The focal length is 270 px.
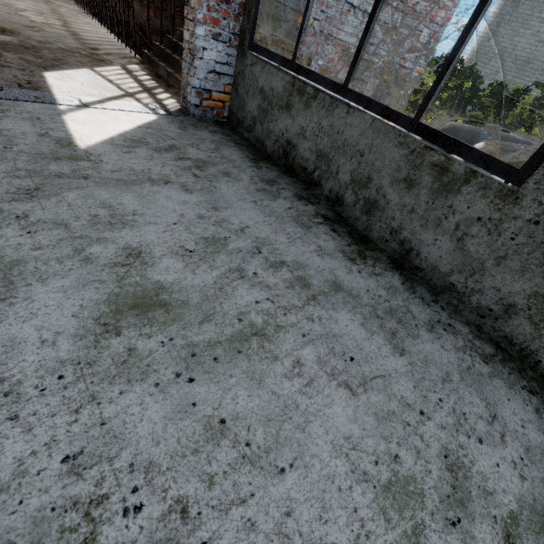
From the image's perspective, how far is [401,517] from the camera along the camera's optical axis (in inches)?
37.9

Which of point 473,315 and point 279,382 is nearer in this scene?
point 279,382

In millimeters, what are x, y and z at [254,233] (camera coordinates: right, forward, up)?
(-126, 1963, 279)

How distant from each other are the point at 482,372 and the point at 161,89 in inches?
188

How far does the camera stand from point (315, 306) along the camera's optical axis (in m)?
1.60

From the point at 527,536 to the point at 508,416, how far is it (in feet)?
1.72

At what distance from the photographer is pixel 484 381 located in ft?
5.04

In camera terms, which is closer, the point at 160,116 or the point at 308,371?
the point at 308,371

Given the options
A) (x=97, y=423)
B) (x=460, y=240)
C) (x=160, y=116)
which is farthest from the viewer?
(x=160, y=116)

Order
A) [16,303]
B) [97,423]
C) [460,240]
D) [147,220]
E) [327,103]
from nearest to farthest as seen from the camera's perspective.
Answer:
1. [97,423]
2. [16,303]
3. [147,220]
4. [460,240]
5. [327,103]

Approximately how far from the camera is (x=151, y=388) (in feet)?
3.42

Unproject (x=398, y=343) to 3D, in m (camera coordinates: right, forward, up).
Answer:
(0.73, 1.56, -0.41)

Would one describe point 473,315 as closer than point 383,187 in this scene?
Yes

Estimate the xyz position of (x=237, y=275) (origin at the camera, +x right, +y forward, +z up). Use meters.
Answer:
(-0.20, 1.60, -0.02)

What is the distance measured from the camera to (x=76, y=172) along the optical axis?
1897 millimetres

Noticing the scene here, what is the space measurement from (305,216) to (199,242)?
3.36 feet

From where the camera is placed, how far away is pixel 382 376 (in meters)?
1.37

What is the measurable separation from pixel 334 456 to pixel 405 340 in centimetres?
83

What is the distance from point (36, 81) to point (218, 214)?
8.93ft

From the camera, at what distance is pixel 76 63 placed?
3648 mm

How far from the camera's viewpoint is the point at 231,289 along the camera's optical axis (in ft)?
4.97

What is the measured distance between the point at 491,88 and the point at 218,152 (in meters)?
23.4

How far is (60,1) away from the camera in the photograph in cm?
701
